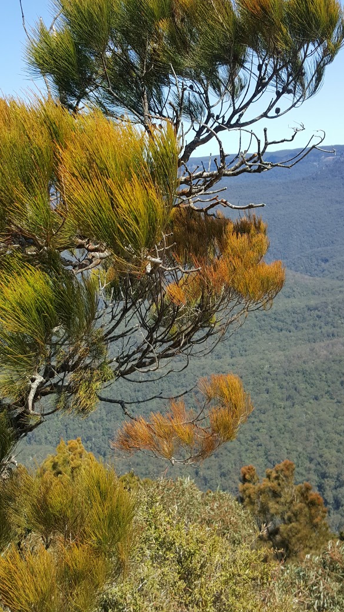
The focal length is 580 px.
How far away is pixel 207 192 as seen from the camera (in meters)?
2.25

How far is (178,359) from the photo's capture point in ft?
9.63

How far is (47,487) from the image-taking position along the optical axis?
2.01 metres

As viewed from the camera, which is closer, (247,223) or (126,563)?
(126,563)

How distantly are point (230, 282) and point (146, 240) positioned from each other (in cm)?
84

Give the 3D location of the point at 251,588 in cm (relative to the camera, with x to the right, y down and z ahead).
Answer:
(43, 151, 326)

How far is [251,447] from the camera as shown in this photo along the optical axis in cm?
4285

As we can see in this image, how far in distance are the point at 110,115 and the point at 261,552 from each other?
8.76ft

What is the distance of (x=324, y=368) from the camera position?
61402mm

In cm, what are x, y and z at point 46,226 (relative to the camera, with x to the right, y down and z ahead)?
(-31, -19, 139)

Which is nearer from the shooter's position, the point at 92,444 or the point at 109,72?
the point at 109,72

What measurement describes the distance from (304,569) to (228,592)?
1.99m

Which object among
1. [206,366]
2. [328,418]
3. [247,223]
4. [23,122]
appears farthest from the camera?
[206,366]

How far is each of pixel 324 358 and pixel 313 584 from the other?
61.0m

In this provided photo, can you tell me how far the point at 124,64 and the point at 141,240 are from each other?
1261mm

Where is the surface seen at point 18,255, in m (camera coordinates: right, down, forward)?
(-0.39, -0.13, 1.45)

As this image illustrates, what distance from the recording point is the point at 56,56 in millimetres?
2124

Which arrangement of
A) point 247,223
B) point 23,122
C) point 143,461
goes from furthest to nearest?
point 143,461, point 247,223, point 23,122

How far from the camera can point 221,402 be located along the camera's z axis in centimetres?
268

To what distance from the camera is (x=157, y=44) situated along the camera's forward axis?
2240 millimetres

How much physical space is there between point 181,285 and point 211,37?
949 mm

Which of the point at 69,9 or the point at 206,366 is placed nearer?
the point at 69,9

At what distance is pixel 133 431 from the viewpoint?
252 centimetres
